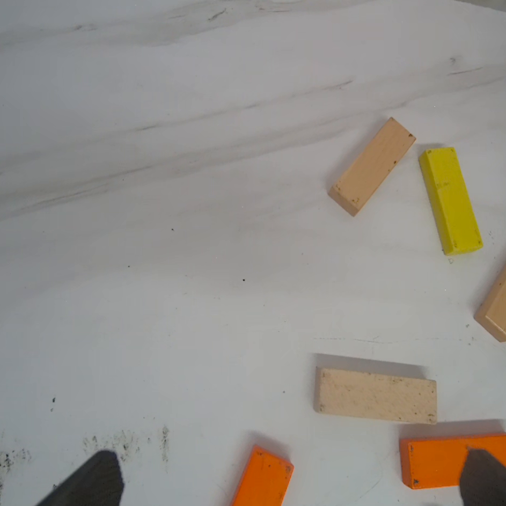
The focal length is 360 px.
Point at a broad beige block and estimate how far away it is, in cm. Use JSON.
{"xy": [353, 393], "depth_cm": 25.3}
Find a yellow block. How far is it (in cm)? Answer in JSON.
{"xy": [439, 163], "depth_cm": 31.4}
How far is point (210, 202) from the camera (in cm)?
28.5
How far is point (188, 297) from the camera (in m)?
0.264
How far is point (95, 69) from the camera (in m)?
0.295
